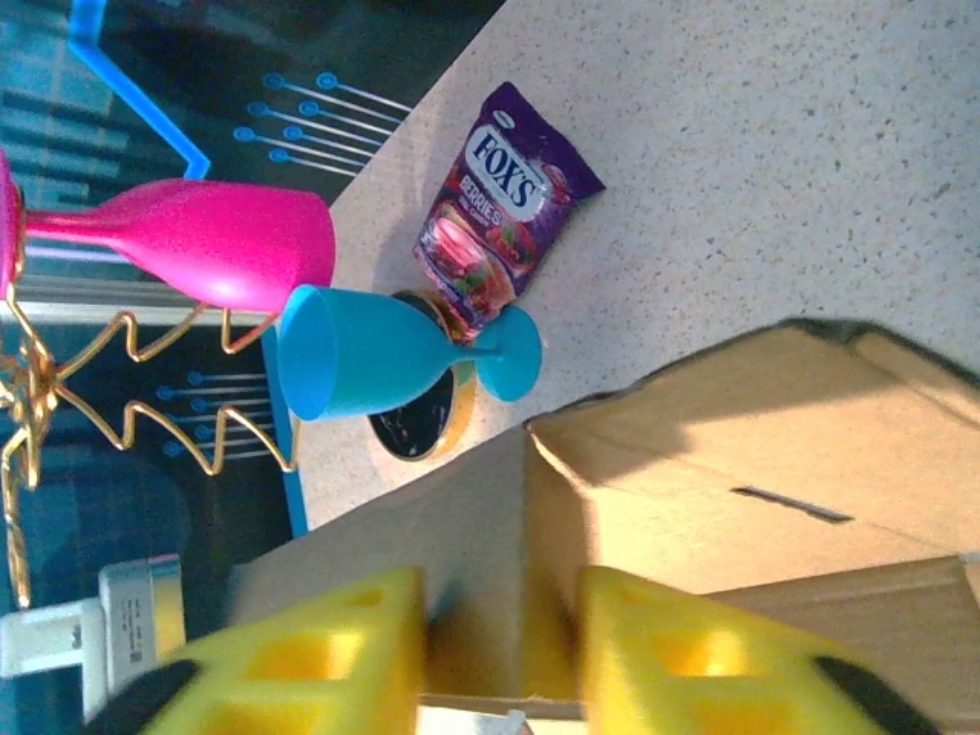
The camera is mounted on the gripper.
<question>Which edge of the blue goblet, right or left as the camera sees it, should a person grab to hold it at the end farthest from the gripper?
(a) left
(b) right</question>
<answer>(a) left</answer>
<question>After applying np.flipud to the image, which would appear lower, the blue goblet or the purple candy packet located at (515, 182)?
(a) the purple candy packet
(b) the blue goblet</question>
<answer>(a) the purple candy packet</answer>
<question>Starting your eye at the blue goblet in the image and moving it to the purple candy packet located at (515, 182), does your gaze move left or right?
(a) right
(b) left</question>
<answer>(a) right</answer>
